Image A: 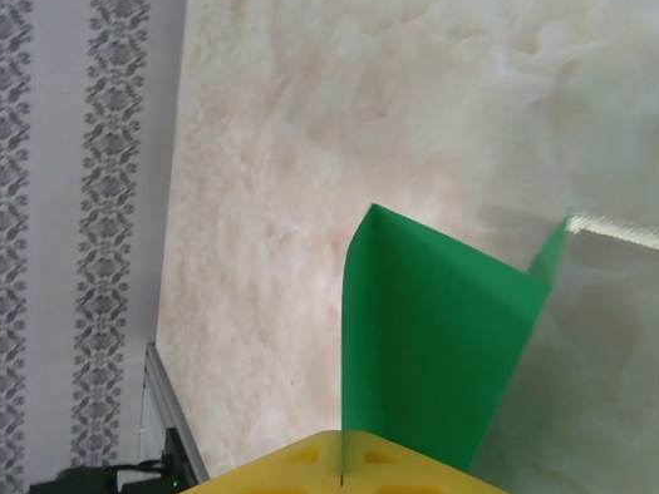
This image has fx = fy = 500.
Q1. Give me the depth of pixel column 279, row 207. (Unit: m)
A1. About 0.347 m.

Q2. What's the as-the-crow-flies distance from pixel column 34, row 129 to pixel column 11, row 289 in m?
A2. About 0.216 m apart.

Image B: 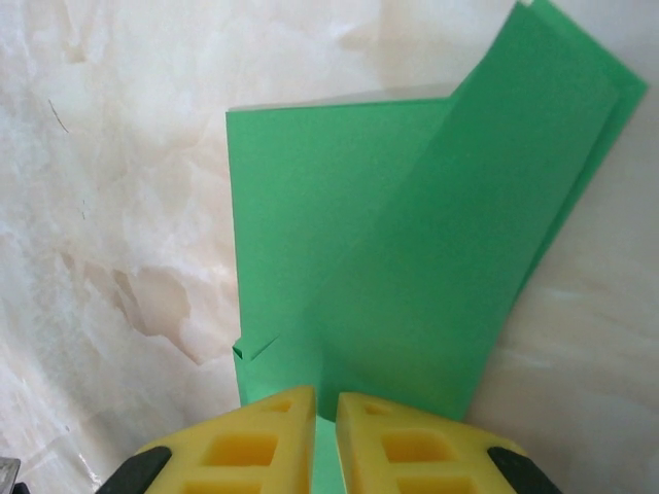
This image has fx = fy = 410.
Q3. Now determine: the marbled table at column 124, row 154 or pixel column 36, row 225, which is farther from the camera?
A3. Pixel column 36, row 225 is farther.

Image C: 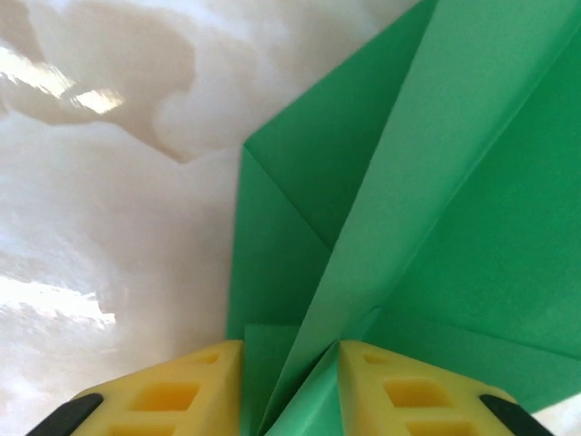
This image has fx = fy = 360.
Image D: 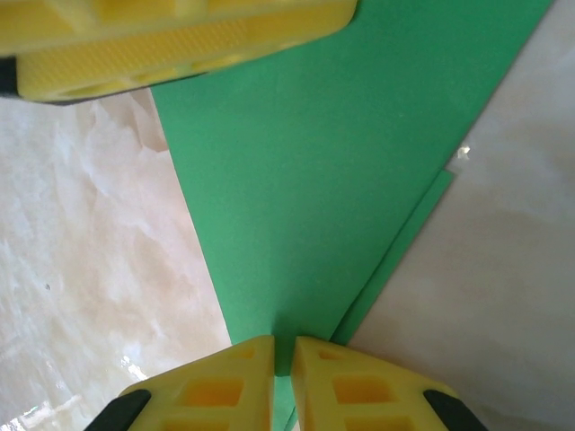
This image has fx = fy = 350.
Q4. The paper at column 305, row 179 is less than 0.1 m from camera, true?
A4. Yes

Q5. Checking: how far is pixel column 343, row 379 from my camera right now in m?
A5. Its depth is about 0.070 m.

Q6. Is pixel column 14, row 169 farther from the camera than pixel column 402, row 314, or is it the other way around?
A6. pixel column 14, row 169

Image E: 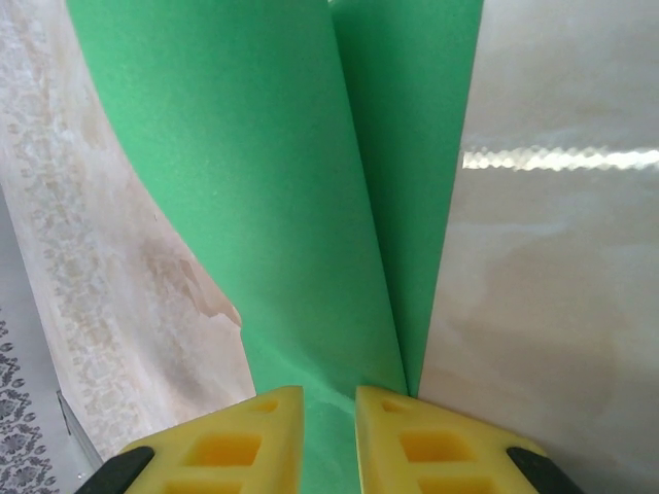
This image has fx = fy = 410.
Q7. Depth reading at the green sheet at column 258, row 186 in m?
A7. Roughly 0.069 m.

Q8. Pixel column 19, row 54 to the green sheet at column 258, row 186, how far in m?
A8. Roughly 0.286 m.

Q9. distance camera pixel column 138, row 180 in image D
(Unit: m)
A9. About 0.115 m from the camera.

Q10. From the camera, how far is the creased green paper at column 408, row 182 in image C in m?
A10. 0.071 m.

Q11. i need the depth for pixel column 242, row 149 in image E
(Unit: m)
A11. Around 0.066 m.

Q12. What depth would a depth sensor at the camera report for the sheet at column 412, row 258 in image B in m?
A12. Maybe 0.072 m.

